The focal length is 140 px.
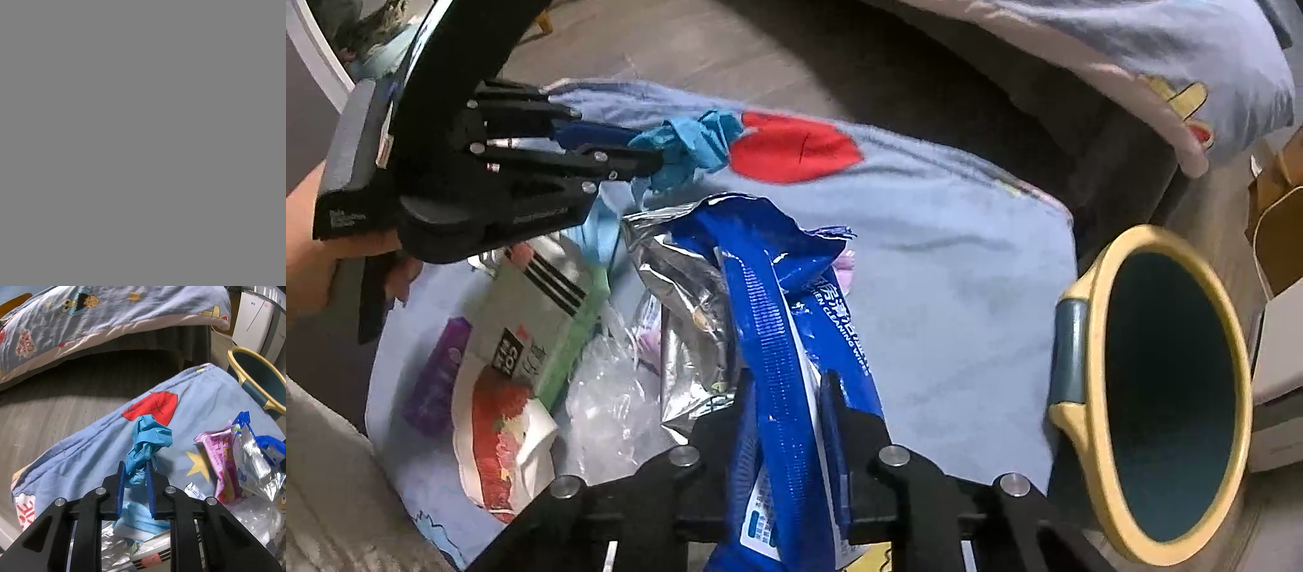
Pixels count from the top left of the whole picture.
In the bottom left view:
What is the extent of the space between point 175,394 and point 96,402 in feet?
1.324

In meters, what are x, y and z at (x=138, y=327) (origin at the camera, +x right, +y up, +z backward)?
(-0.009, 0.297, -0.311)

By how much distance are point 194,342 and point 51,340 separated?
552 mm

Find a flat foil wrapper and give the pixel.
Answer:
(113,548)

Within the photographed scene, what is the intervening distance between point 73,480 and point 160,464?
0.381ft

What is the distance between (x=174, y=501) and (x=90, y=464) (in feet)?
0.415

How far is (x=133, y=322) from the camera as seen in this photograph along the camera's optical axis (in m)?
0.303

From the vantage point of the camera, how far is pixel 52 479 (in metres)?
0.147

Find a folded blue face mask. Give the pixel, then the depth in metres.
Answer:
(138, 518), 0.111 metres

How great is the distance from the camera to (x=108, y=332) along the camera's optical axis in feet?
1.120

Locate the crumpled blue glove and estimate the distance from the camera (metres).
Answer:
[147,444], 0.119 metres

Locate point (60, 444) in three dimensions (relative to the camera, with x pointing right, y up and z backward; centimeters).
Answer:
(-12.2, -2.3, -17.3)

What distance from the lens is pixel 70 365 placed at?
26.66 inches

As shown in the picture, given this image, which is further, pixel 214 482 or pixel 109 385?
pixel 109 385

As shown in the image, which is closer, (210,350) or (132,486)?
(132,486)

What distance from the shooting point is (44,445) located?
1.452 ft

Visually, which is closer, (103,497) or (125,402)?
(103,497)

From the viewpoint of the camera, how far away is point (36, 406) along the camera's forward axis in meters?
0.550

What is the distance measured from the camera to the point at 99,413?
0.501 meters

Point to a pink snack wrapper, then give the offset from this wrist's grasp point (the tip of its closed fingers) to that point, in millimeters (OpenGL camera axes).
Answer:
[221, 459], offset (111, -2, -23)

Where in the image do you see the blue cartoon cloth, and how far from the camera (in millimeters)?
(83, 453), 167 millimeters

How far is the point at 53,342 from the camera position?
367 millimetres

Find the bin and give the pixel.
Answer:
(264, 382)
